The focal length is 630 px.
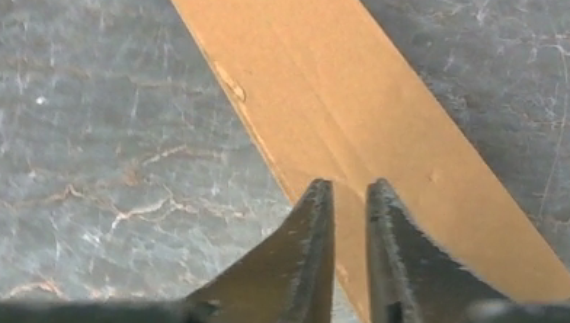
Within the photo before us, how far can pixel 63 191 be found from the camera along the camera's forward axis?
46.4 centimetres

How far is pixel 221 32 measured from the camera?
9.42 inches

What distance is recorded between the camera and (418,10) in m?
0.430

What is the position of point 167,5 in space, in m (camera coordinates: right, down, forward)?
(-0.089, -0.121, 0.492)

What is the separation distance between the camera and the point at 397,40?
0.427m

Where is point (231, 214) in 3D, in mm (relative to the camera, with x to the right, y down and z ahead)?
(-33, 34, 422)

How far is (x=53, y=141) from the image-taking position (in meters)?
0.481

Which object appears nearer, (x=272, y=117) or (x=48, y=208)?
(x=272, y=117)

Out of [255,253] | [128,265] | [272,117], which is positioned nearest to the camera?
[255,253]

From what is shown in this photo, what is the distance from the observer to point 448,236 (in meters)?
0.195

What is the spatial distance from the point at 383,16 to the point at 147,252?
22.7 cm

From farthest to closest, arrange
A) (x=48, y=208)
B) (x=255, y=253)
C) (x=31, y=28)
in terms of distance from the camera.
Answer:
(x=31, y=28) → (x=48, y=208) → (x=255, y=253)

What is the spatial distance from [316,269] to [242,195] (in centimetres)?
32.3

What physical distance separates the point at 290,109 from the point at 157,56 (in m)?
0.281

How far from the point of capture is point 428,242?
10.2cm

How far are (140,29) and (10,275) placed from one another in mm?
197

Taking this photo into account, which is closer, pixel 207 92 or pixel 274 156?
pixel 274 156

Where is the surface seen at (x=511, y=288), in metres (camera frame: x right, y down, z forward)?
(0.069, 0.039, 0.186)

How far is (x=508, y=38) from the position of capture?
0.405 meters

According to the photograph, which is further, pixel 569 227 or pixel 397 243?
pixel 569 227

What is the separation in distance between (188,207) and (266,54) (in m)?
0.220

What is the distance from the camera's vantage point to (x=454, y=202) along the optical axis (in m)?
0.199

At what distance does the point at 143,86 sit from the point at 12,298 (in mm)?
168
